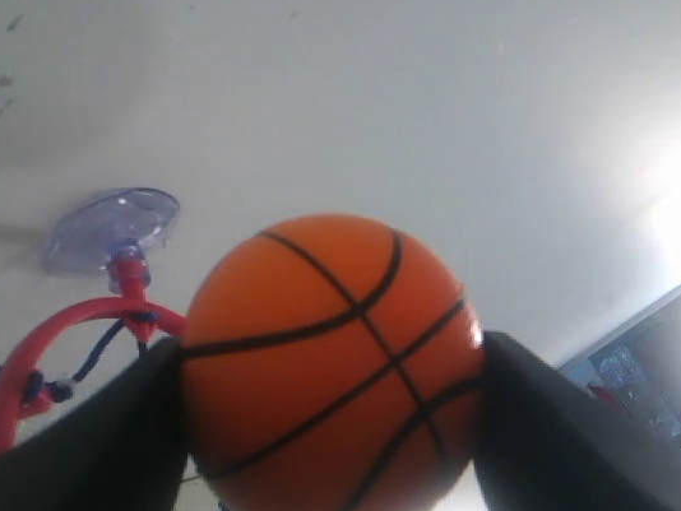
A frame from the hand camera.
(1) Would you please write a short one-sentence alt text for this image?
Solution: A small orange basketball with black lines is held between dark gripper fingers above a white surface, near a red hoop.
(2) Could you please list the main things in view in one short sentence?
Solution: In view are an orange toy basketball, dark gripper fingers, part of a red hoop, a clear suction cup and a white surface.
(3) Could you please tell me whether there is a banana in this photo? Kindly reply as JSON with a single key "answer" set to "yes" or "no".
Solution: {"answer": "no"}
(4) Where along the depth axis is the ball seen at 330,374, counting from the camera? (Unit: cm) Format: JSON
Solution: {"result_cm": 9}
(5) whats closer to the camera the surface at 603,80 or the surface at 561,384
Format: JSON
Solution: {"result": "surface at 561,384"}
